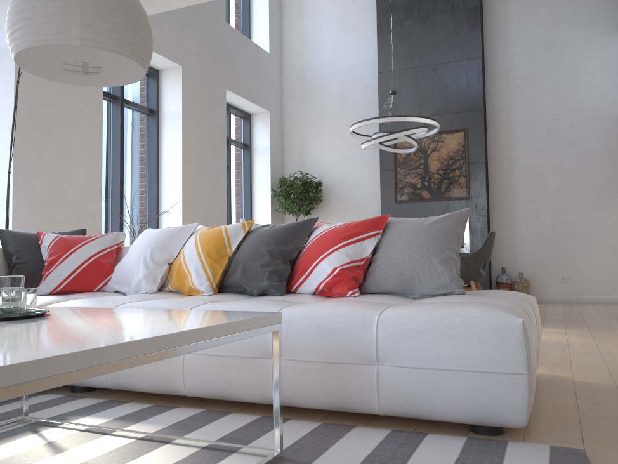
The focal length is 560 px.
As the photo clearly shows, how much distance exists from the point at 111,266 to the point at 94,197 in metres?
2.25

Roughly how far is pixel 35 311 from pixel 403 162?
6912 mm

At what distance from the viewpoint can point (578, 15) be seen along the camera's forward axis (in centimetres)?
761

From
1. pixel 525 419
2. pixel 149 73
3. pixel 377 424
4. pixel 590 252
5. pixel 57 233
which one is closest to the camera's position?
pixel 525 419

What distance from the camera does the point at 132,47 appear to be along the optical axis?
236cm

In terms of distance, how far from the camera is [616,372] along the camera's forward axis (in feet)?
9.59

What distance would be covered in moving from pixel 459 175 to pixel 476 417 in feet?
20.8

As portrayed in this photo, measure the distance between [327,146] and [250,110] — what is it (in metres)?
1.35

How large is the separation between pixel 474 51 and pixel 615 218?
2931mm

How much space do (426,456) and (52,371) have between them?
3.82 feet

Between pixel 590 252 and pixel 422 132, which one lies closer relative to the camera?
pixel 422 132

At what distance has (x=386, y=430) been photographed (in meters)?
1.95

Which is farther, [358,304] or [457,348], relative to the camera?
[358,304]

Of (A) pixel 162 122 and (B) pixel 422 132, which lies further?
(A) pixel 162 122

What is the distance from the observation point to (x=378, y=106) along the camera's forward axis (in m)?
8.70

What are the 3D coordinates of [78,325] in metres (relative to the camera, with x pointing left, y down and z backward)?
(0.58, 0.23, -1.41)

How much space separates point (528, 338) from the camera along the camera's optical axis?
1.82m

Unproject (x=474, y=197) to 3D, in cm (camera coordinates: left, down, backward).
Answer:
(-228, -48, -775)

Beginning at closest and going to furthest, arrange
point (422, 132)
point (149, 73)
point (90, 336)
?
point (90, 336), point (422, 132), point (149, 73)

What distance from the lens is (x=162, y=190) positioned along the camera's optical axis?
22.6 ft

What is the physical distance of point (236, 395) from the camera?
2.21 meters

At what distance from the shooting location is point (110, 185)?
6.31 meters

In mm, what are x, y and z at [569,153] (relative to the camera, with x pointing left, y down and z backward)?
(-3520, -1064, -7586)
